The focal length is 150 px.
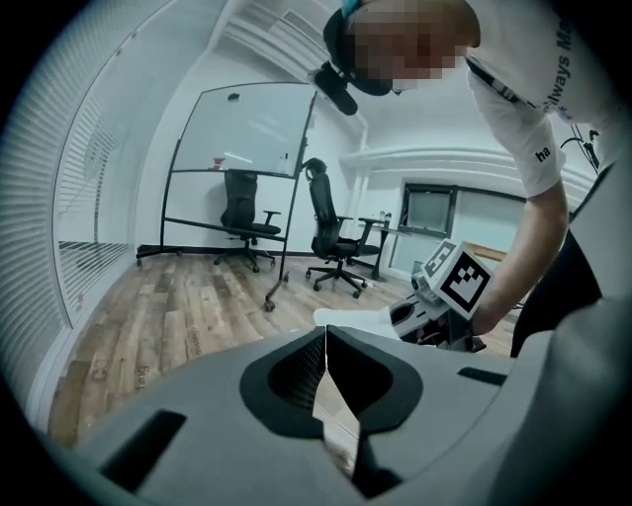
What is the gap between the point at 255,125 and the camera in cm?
86.5

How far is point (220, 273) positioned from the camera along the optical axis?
44.81 inches

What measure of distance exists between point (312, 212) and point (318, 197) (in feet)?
4.24

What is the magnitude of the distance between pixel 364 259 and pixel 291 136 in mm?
2399

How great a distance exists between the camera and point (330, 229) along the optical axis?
116.9cm

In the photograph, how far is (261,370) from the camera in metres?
0.06

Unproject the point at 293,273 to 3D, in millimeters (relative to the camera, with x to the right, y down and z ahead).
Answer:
(-239, 214, 1555)

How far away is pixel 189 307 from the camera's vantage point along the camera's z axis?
0.62 metres

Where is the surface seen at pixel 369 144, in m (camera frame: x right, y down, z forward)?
(1.054, -2.174, 2.499)

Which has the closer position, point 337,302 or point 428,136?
point 337,302

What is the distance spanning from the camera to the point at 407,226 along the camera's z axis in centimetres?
243.4

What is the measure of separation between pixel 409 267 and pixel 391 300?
154.0 centimetres

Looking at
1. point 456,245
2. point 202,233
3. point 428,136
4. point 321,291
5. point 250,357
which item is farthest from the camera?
point 428,136

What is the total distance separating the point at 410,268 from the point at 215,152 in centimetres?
307.6

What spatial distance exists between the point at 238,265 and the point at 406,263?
8.645ft

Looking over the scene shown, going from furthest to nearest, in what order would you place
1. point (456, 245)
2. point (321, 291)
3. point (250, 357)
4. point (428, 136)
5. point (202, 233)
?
point (428, 136)
point (202, 233)
point (321, 291)
point (456, 245)
point (250, 357)

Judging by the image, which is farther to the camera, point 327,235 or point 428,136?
point 428,136

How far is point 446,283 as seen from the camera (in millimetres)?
133

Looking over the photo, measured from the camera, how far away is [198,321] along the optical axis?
1.824 ft

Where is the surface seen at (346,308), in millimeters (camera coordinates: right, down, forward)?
(212, 392, 996)

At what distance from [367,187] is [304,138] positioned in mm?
2201

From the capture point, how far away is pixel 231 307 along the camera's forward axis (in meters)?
0.74

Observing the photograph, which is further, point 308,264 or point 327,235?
point 308,264
